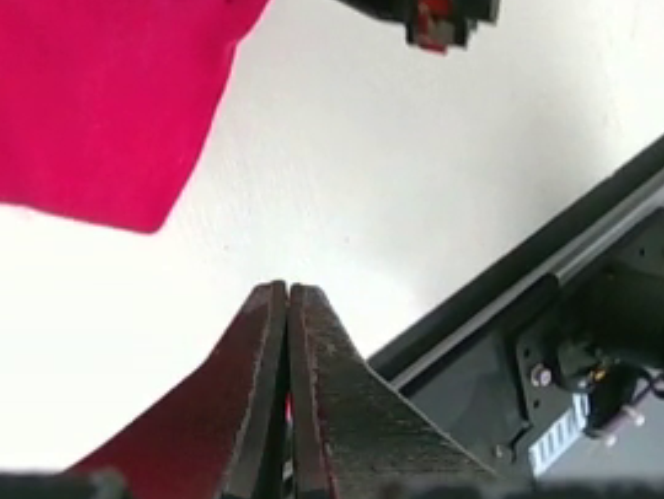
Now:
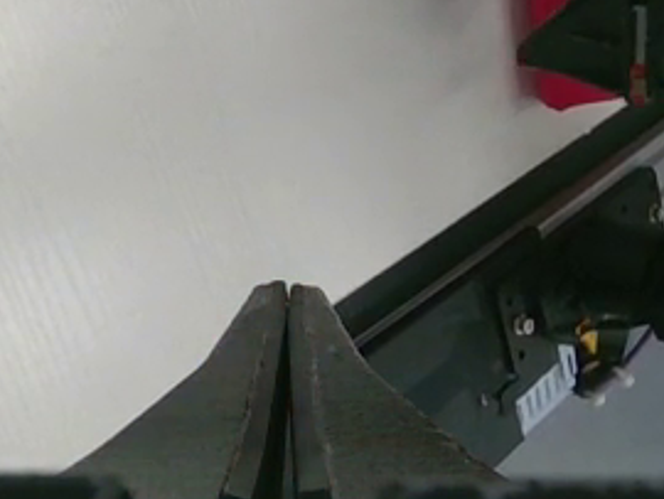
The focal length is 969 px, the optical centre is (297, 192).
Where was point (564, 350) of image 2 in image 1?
[577, 397]
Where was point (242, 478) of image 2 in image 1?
on the gripper
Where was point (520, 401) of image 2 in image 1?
[533, 448]
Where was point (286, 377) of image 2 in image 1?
on the gripper
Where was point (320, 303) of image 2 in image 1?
on the gripper
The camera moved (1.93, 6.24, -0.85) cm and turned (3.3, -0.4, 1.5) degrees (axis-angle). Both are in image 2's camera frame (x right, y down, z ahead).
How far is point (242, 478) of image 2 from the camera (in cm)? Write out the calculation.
In image 1: it moves with the camera, so can't triangulate
Depth ~ 7.7 cm
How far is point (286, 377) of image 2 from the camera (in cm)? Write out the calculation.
In image 1: it moves with the camera, so can't triangulate
Depth ~ 10.5 cm
